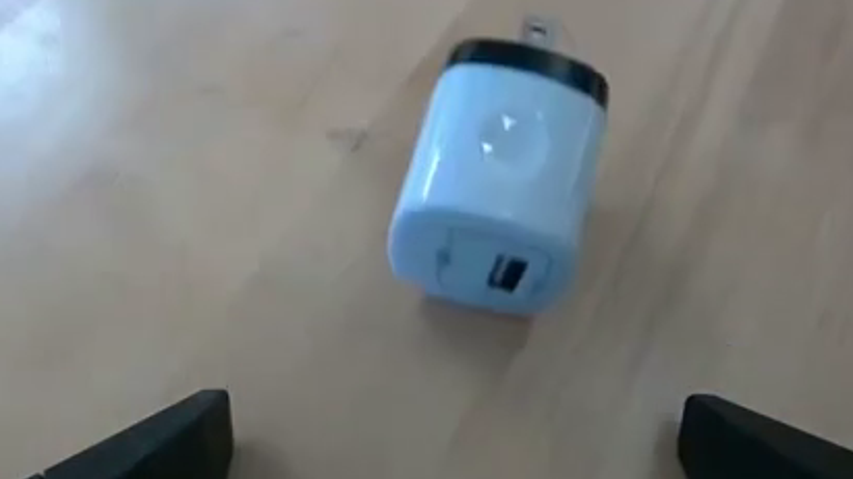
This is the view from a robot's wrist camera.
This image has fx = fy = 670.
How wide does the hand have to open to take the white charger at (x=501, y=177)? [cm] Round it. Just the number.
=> 3
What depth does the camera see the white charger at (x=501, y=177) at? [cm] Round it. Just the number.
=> 11
